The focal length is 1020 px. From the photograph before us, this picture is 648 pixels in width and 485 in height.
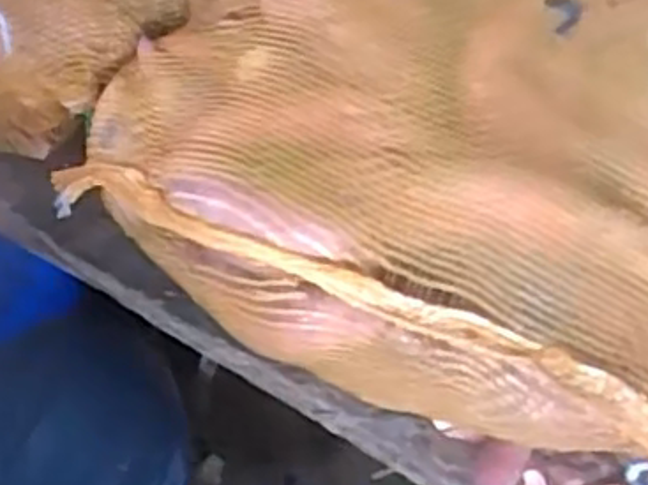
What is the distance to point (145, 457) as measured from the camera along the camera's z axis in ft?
1.44

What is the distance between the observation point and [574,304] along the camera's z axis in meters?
0.62

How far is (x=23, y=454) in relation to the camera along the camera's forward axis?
416mm

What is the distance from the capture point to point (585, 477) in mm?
682

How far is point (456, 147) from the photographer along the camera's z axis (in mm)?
665

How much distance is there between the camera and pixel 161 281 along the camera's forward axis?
72.1 centimetres

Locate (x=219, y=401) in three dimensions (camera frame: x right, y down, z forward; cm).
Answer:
(-10.5, 15.6, 100.7)

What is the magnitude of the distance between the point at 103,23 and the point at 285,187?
206 millimetres

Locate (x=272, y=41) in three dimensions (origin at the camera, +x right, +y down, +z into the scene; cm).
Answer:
(-3.7, -13.7, 69.9)

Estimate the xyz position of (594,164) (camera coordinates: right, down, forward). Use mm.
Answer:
(156, -48, 666)

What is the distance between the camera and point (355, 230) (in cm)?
62.9

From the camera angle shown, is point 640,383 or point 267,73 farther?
point 267,73

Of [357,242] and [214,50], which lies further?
[214,50]

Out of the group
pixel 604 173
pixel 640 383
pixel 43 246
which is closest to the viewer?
pixel 640 383

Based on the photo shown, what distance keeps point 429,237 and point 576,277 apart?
83mm

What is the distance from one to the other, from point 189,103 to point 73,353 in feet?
0.91

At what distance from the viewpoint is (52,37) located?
27.42 inches

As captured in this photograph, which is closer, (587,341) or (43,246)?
(587,341)

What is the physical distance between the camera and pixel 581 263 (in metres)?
0.63

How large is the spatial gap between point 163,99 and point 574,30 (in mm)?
272

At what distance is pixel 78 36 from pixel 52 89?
46 mm

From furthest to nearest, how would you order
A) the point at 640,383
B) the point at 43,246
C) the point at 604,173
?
the point at 43,246, the point at 604,173, the point at 640,383

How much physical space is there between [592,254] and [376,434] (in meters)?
0.17
